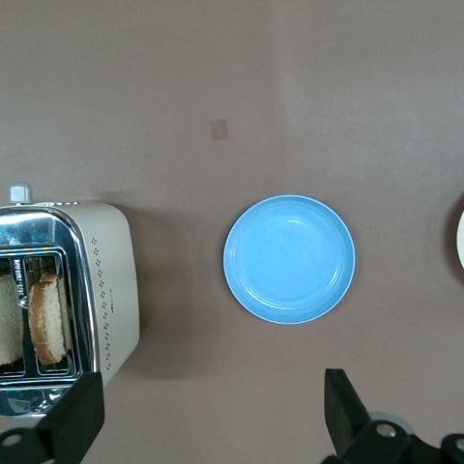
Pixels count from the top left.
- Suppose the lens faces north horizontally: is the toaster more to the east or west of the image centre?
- west
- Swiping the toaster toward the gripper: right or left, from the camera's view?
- right
